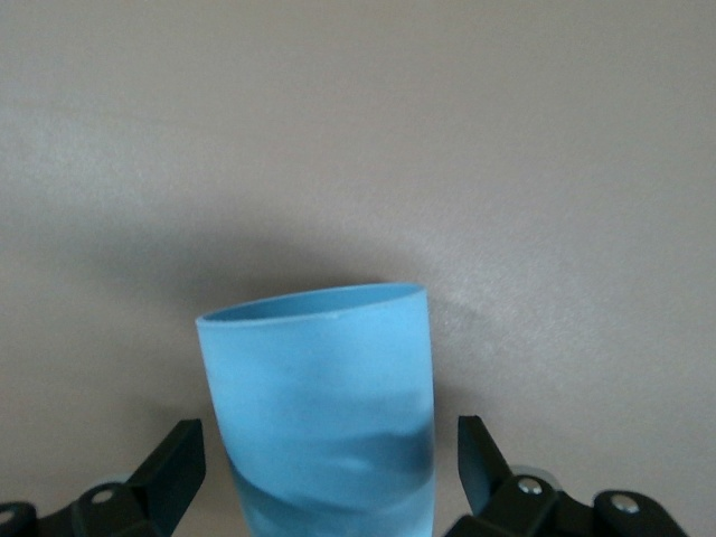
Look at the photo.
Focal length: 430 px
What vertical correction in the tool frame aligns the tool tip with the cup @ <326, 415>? up 2.3 centimeters
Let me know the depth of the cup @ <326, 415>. around 12.2 centimeters
